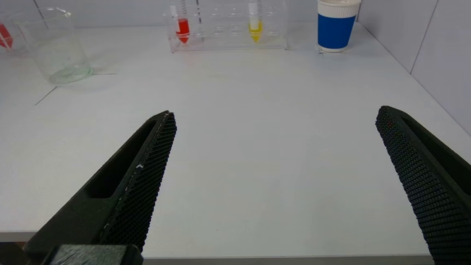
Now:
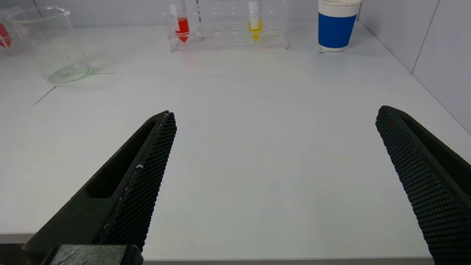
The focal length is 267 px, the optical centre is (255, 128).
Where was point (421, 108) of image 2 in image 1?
[420, 108]
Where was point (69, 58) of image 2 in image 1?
[70, 59]
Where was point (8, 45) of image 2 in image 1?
[9, 45]
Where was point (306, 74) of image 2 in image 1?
[305, 74]
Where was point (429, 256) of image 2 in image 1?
[429, 255]
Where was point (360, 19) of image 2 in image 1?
[359, 20]
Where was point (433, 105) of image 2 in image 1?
[431, 105]
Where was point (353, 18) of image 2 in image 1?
[352, 19]
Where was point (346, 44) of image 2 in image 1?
[345, 45]
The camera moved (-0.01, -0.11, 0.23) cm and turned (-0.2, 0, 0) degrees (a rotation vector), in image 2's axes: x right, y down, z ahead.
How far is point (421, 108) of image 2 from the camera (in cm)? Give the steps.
Match in image 1: (420, 108)
Lens distortion: small
Without the rotation = (420, 108) rotated by (0.2, 0, 0) degrees = (420, 107)
Disparity in x = 420 − 421 = -1 px, too small to triangulate
Depth by eye ≈ 36.1 cm
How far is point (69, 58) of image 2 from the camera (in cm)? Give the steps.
Match in image 1: (70, 59)
Lens distortion: small
Without the rotation = (70, 59) rotated by (0.2, 0, 0) degrees = (70, 58)
Disparity in x = 70 − 69 = 1 px, too small to triangulate
Depth by eye ≈ 43.7 cm
